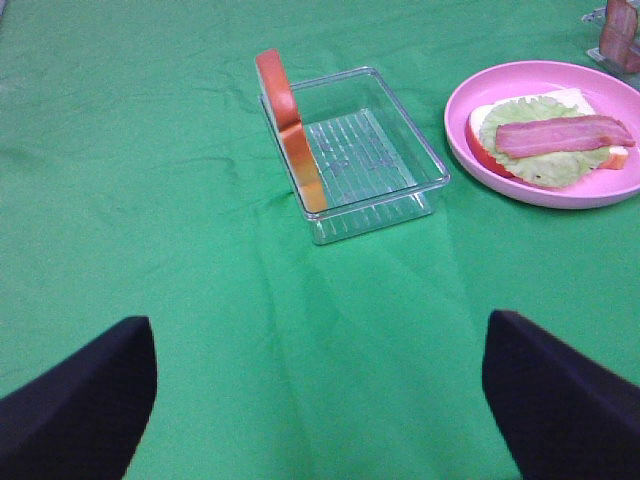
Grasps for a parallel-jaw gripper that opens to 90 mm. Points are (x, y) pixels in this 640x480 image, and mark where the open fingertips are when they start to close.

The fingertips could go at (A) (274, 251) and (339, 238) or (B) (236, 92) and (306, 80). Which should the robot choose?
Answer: B

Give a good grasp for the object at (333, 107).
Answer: [[248, 88], [293, 79]]

